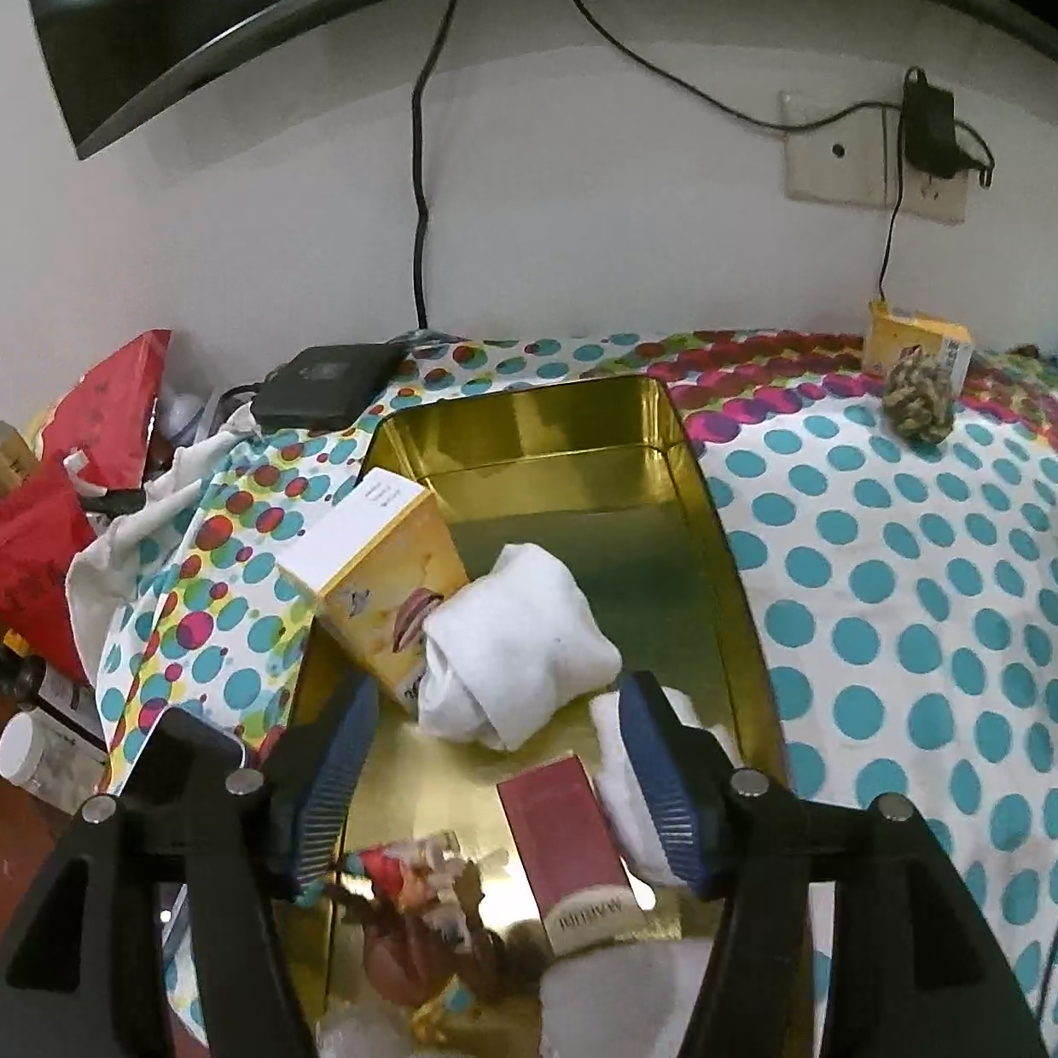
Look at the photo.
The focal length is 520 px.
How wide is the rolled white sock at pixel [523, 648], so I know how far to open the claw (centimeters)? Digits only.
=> 6.9
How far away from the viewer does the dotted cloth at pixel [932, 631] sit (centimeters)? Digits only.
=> 17.7
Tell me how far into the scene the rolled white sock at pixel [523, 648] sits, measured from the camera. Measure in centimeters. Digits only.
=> 16.3
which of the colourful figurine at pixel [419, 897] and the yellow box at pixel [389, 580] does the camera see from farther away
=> yellow box
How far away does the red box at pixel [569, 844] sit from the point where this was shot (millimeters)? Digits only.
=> 139
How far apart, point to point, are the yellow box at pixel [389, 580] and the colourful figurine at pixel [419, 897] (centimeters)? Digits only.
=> 9.9
